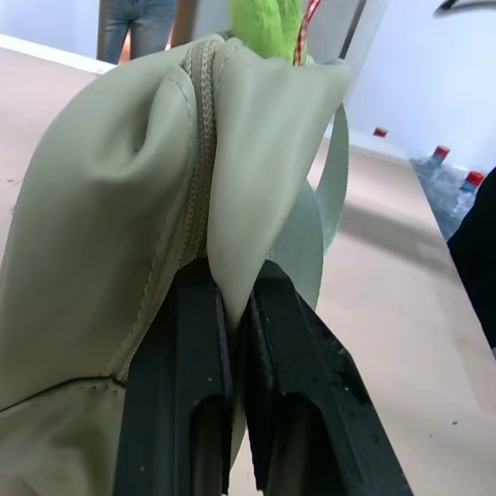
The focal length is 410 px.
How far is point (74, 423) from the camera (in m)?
0.111
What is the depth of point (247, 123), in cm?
8.3
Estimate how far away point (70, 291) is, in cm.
9.0
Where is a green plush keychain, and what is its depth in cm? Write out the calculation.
Pixel: (266, 25)
Opposite edges: (233, 31), (298, 31)
Apparent span = 298 - 233 = 65 px
Physical span ≈ 2.1 cm
Depth = focal length · physical span / apparent span = 410 · 2.1 / 65 = 13.2 cm
